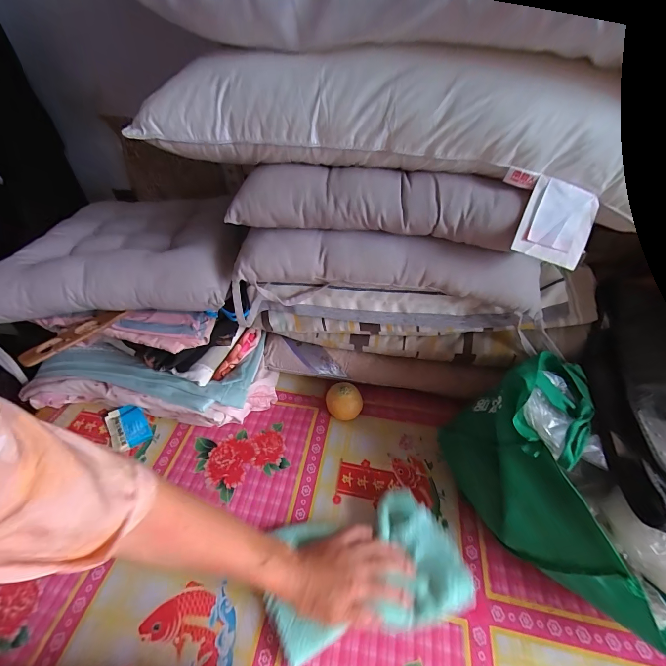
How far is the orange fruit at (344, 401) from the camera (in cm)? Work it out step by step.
Opposite edges: (344, 382), (344, 421)
Actual size ≈ 7.3 cm
Size in pixels = 421 − 382 = 39 px
Focal length ≈ 320 px
Depth = focal length × actual size / size in pixels = 320 × 7.3 / 39 = 59.9 cm
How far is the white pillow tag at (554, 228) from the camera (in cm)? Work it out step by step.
Opposite edges: (571, 184), (542, 262)
Actual size ≈ 9.2 cm
Size in pixels = √((571 − 542)² + (262 − 184)²) = 83 px
Depth = focal length × actual size / size in pixels = 320 × 9.2 / 83 = 35.5 cm
